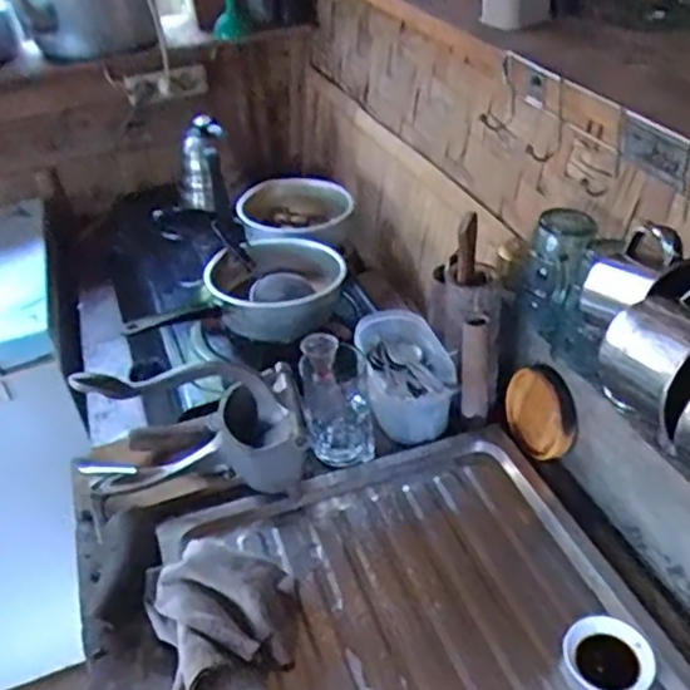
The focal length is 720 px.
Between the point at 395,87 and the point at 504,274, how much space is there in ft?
1.58

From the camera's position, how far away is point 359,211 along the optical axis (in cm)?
139.3

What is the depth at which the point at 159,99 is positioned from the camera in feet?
4.79

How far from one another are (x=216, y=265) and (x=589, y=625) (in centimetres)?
68.4

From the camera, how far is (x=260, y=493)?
2.589 ft

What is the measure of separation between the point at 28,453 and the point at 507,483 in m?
0.95

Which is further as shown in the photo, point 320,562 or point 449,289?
point 449,289

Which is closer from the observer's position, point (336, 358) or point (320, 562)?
point (320, 562)

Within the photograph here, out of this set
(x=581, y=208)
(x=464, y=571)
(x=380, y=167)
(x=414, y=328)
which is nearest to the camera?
(x=464, y=571)

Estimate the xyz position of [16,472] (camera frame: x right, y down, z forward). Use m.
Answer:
(-0.634, 0.246, 1.395)

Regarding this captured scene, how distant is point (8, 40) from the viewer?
1.51m

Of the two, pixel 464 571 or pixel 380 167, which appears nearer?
pixel 464 571

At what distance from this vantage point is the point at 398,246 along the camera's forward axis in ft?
4.14

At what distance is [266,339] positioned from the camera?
39.83 inches

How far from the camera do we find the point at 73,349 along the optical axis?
1.20 m

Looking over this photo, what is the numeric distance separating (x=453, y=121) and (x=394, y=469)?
541 mm

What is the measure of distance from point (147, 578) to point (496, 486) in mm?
390

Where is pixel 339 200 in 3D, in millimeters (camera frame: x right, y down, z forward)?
(-10, -246, 1226)

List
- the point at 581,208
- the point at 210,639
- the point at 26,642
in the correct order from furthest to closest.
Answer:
the point at 26,642 > the point at 581,208 > the point at 210,639

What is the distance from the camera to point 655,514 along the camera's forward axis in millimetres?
665

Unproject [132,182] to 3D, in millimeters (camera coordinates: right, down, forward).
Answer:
(-504, -385, 1712)

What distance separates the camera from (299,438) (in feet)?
2.31

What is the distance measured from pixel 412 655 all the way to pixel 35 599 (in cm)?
133.3
